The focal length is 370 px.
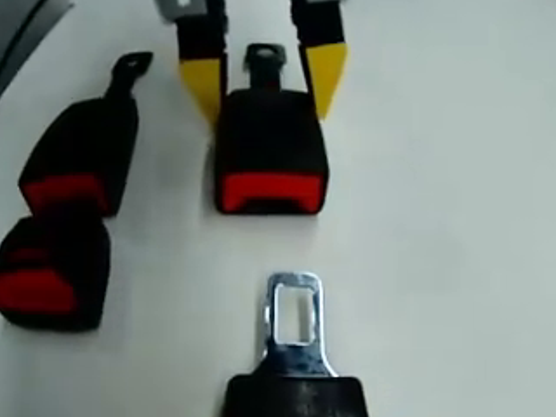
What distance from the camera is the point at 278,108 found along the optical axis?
18.2 centimetres

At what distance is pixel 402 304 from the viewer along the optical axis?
0.15m

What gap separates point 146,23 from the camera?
0.30 meters

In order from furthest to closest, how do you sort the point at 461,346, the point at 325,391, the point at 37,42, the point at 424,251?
the point at 37,42, the point at 424,251, the point at 461,346, the point at 325,391

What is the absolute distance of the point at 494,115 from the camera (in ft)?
0.84

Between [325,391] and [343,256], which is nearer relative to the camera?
[325,391]

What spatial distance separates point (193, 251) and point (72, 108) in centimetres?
11.4

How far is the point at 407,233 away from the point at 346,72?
142mm

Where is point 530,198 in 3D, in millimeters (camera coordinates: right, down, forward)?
(169, -14, 207)

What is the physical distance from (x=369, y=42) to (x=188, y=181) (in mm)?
214

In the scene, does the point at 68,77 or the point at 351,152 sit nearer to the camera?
the point at 351,152

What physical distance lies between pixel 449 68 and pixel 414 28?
0.08 metres

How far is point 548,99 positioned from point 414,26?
16.0 centimetres

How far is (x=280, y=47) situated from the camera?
263 mm

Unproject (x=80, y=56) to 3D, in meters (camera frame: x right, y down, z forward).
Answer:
(-0.164, -0.137, 0.264)

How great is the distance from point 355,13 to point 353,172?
23.3 cm

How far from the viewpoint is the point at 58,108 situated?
0.22 m

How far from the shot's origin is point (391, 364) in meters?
0.14

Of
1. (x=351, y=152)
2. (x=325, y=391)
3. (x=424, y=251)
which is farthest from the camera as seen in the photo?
(x=351, y=152)

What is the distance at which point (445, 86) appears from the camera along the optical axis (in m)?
0.27

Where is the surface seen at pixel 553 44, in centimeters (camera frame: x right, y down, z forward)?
(44.2, -29.7, 43.7)

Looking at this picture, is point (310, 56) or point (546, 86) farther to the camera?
point (546, 86)

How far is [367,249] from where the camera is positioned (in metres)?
0.17
